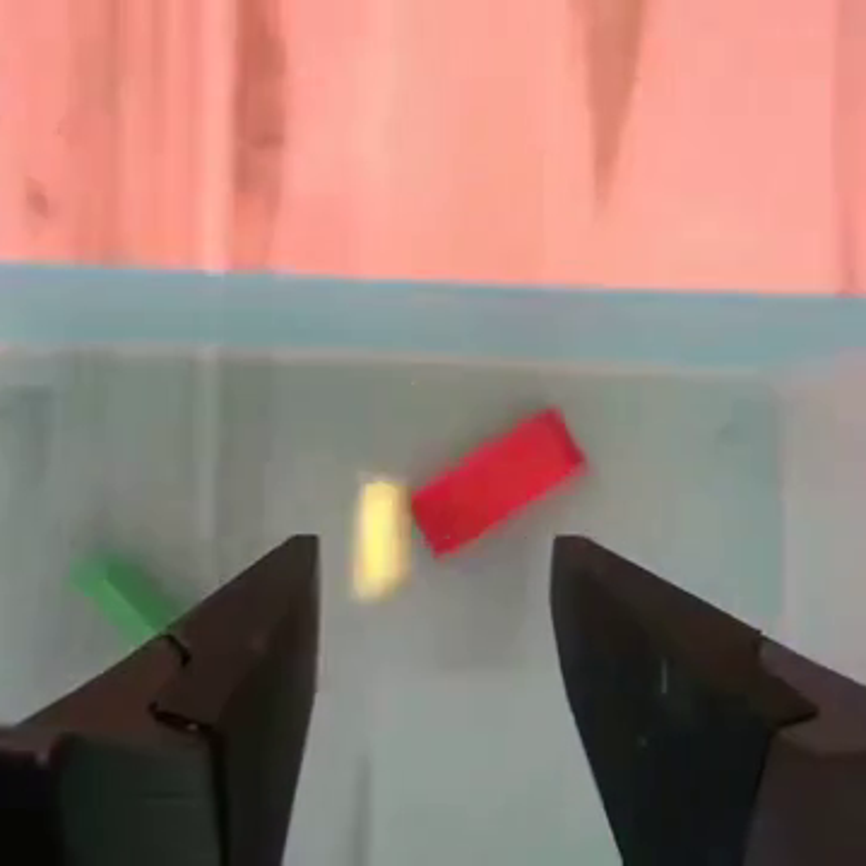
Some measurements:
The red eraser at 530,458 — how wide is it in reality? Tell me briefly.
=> The estimated width of the red eraser at 530,458 is 0.020 m.
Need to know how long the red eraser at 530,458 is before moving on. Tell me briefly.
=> In real life, the red eraser at 530,458 is about 0.049 m long.
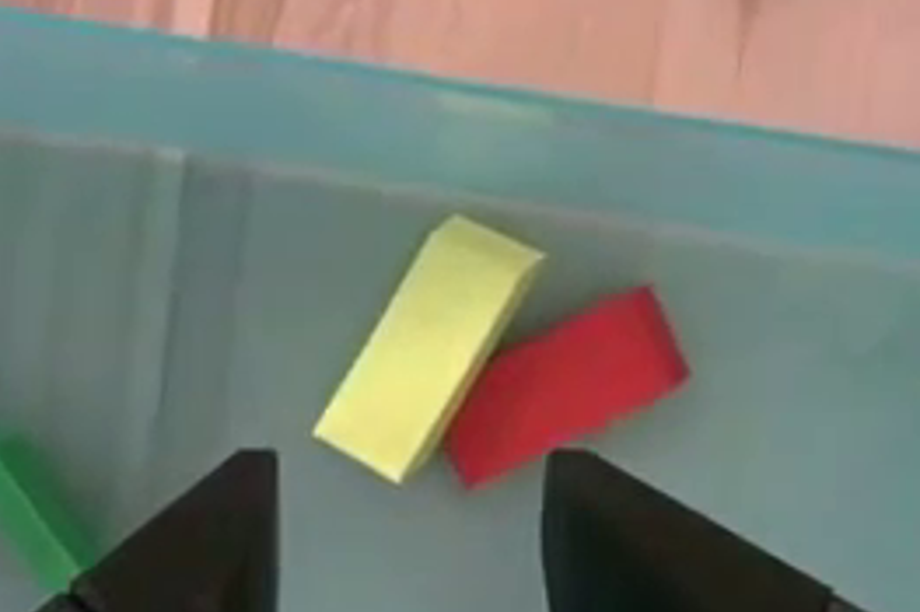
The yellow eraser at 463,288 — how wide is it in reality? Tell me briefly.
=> The estimated width of the yellow eraser at 463,288 is 0.019 m.
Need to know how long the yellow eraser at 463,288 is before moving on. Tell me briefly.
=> In real life, the yellow eraser at 463,288 is about 0.049 m long.
